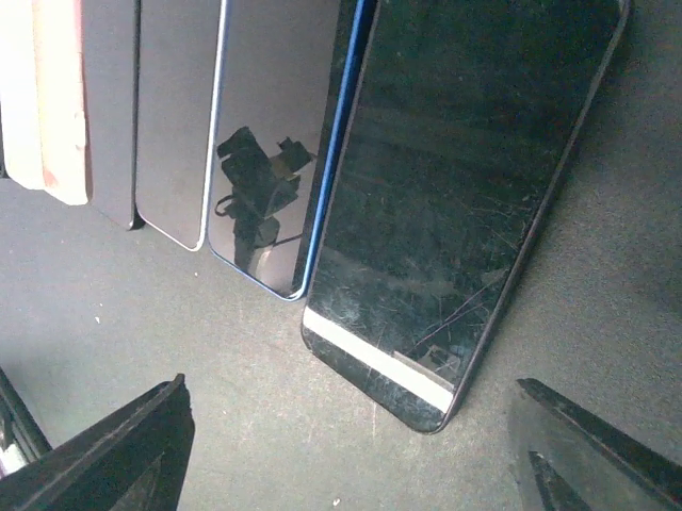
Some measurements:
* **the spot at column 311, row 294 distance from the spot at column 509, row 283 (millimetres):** 80
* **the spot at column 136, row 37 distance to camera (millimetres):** 224
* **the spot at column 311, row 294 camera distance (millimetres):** 173
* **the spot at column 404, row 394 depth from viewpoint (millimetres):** 154
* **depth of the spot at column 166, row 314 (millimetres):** 260
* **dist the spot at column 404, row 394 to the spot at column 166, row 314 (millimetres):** 169
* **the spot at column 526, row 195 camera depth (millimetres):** 115
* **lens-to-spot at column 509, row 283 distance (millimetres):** 122
